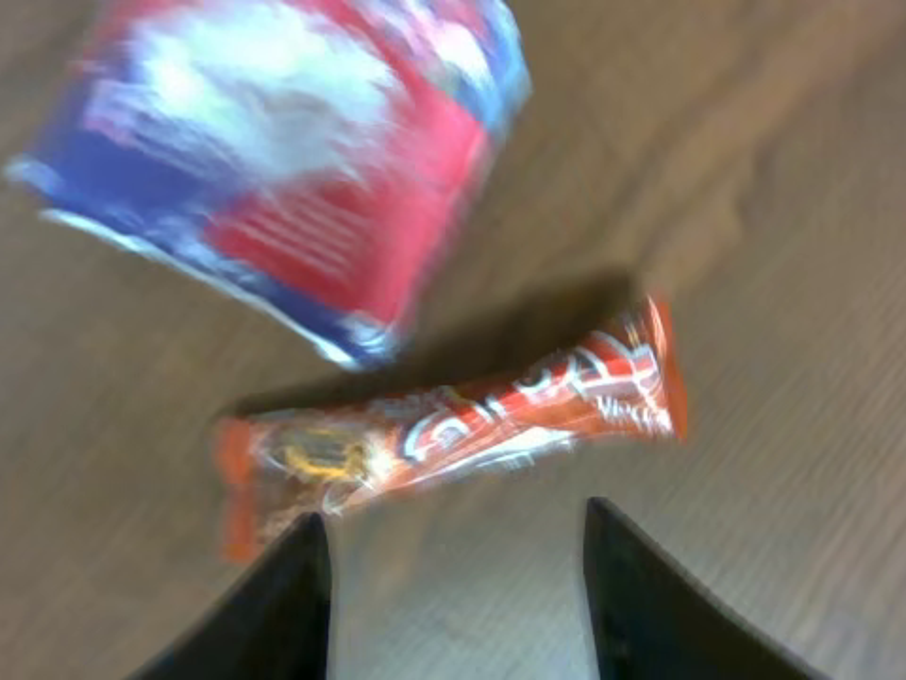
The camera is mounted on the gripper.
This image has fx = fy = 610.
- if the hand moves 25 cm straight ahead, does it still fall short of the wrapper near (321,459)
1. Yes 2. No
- 2
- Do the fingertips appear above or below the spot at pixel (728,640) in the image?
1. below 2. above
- 2
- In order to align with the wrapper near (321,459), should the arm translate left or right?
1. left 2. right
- 1
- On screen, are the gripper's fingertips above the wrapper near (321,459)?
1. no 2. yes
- 1
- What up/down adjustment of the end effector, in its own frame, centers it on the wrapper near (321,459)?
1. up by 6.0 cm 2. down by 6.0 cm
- 2
